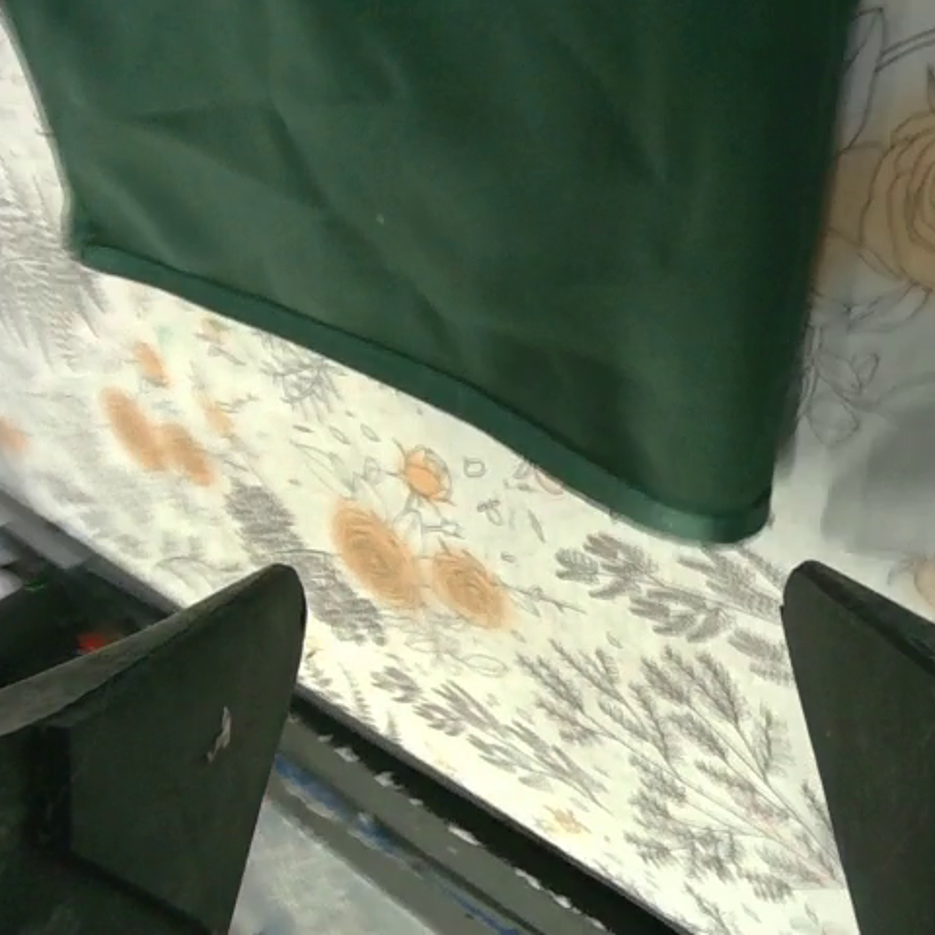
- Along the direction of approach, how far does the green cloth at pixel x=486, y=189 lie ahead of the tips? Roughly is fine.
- 7 centimeters
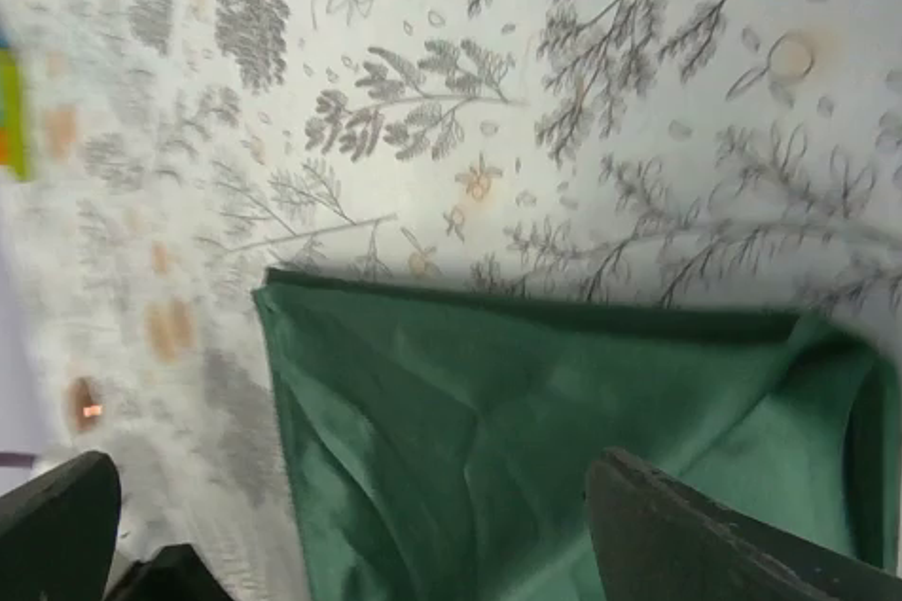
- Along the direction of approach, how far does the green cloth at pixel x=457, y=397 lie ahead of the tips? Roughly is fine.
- 8 centimeters
